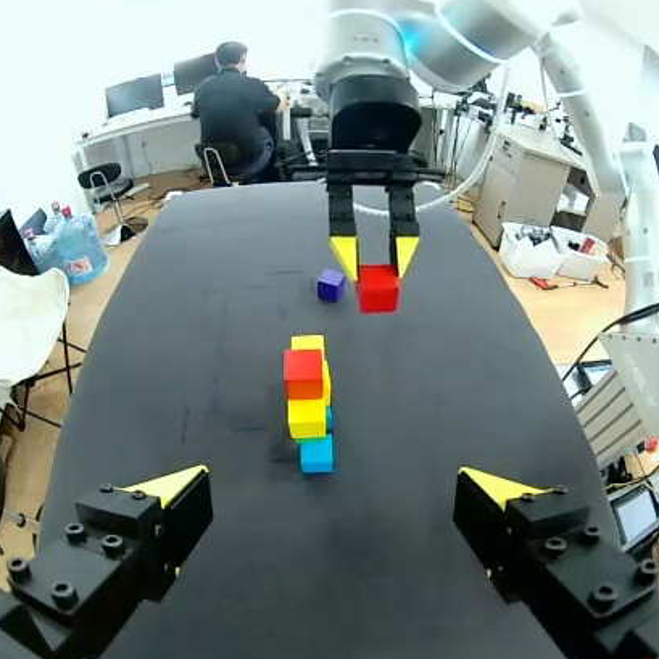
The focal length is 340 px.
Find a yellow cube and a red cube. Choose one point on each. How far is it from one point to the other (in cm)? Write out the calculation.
Yellow cube: pixel (306, 414), depth ~ 27.3 cm
Red cube: pixel (377, 281), depth ~ 26.7 cm
Difference in the image plane ~ 12.2 cm
Depth difference = 27.3 - 26.7 = 0.6 cm
Total distance = sqrt(difference in the image plane**2 + depth difference**2) = sqrt(12.2**2 + 0.6**2) = 12.2 cm
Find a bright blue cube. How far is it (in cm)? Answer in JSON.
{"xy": [318, 450], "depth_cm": 31.2}
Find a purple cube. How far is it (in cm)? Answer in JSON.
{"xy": [332, 281], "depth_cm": 47.1}
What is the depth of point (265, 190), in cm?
73.9
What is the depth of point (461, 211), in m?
2.330
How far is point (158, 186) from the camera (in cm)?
262.1
